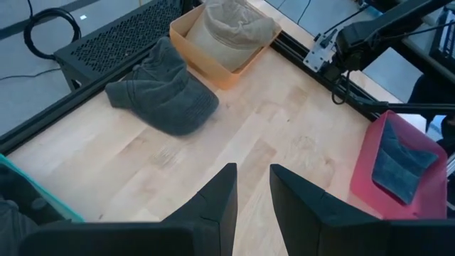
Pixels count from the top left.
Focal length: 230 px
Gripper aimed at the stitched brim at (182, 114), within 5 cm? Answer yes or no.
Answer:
no
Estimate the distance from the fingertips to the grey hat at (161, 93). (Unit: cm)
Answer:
approximately 35.2 cm
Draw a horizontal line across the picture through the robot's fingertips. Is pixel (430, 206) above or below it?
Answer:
below
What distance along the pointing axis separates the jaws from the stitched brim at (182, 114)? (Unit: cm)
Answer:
approximately 32.0 cm
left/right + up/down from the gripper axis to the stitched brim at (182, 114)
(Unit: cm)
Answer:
left: 9.9 cm, then down: 6.3 cm
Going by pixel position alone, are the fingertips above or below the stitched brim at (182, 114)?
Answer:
below
